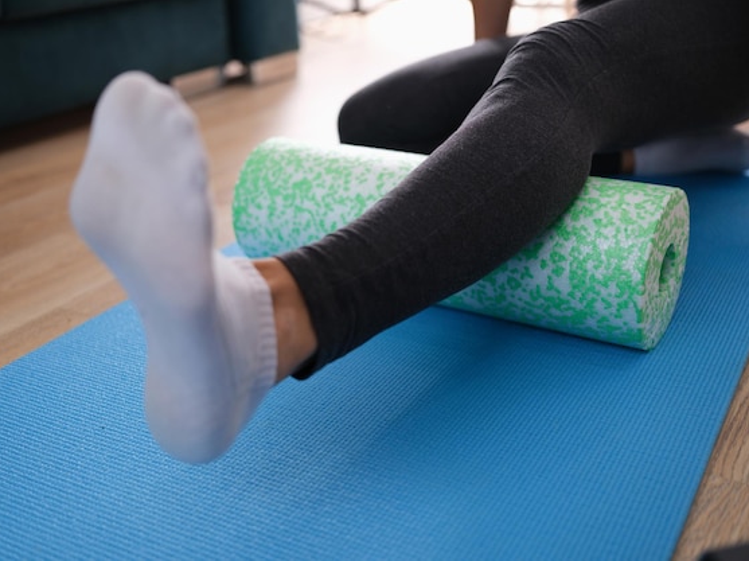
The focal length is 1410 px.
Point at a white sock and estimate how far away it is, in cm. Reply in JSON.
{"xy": [175, 269], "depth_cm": 87.3}
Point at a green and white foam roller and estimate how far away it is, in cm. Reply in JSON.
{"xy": [535, 284], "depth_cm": 119.7}
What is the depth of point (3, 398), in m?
1.180
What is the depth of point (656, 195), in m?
1.189
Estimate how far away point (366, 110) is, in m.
1.490
